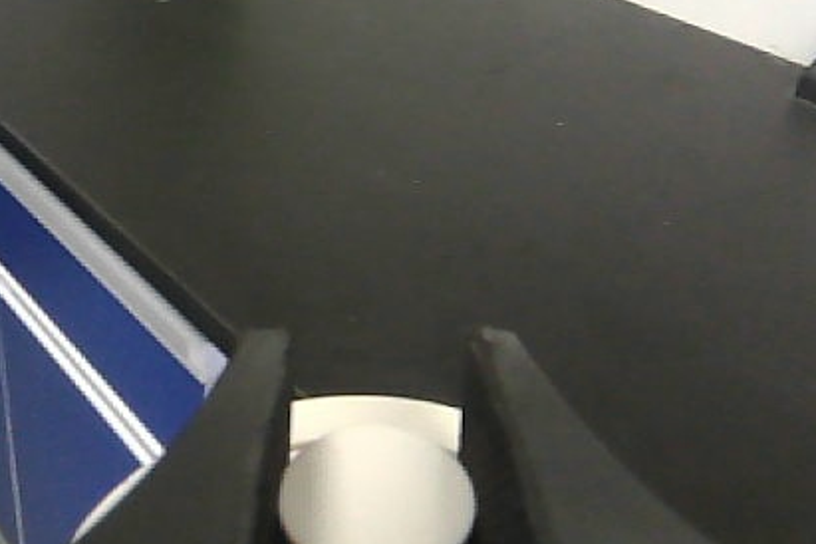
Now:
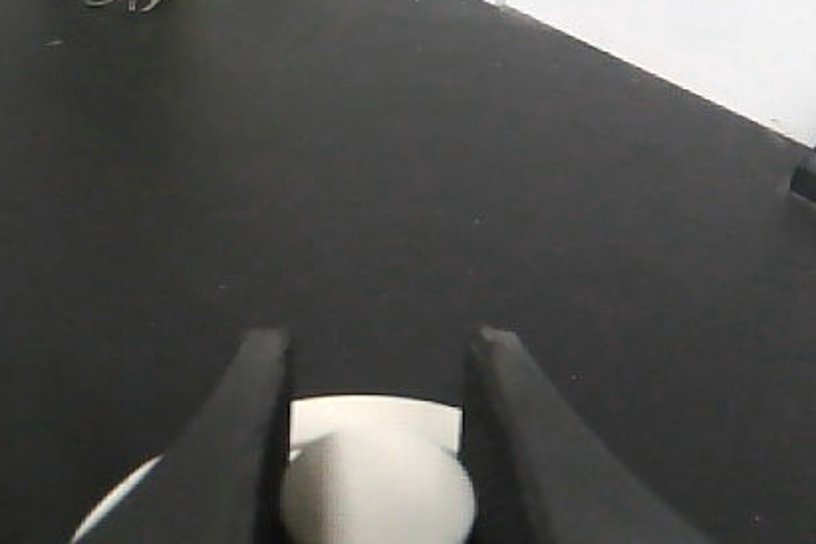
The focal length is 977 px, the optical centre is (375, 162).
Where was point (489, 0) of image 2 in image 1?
out of view
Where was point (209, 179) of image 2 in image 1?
[338, 99]
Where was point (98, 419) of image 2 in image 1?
[327, 259]
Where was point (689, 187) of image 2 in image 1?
[718, 96]
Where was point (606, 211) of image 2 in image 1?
[659, 114]
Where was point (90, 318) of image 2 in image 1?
[290, 195]
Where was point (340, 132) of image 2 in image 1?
[429, 63]
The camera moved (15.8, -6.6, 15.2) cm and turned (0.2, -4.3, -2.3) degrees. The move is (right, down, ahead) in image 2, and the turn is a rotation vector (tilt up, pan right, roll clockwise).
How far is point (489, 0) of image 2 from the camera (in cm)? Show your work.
Match in image 1: out of view, so can't triangulate
Depth by eye ≈ 113.1 cm
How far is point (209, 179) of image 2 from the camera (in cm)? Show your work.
Match in image 1: (338, 99)
Lens distortion: small
With the camera's turn undone = (338, 99) rotated by (-0.2, 4.3, 2.3) degrees = (414, 102)
Parallax in x = 414 - 209 = 205 px
Pixels from centre = 414 - 375 = 39 px
Depth = (focal length · move right - pixels from centre · move ahead) / parallax = (977 · 15.8 - 39 · 15.2) / 205 = (15436.6 - 592.8) / 205 = 14843.8 / 205 = 72.4 cm
